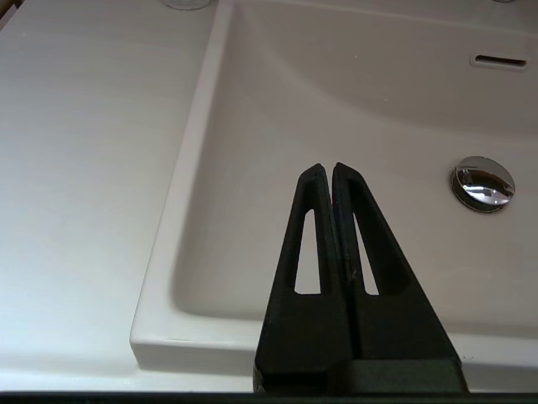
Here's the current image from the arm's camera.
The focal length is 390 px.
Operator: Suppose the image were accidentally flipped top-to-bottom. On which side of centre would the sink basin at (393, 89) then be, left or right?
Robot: Right.
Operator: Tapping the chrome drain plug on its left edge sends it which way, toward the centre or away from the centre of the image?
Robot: Away from the centre.
